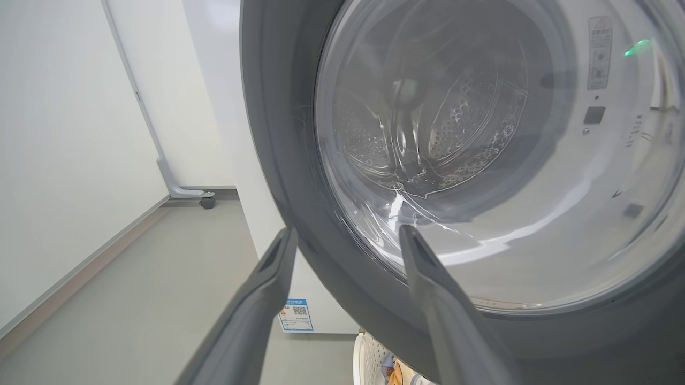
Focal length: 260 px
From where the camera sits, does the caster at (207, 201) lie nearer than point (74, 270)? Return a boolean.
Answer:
False
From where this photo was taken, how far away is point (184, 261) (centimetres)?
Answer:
74.9 centimetres.
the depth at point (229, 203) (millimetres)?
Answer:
1002 millimetres.
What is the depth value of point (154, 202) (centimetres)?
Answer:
96.3 centimetres.
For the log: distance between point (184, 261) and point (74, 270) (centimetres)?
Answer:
30.3 centimetres.
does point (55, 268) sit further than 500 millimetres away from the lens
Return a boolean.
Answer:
True
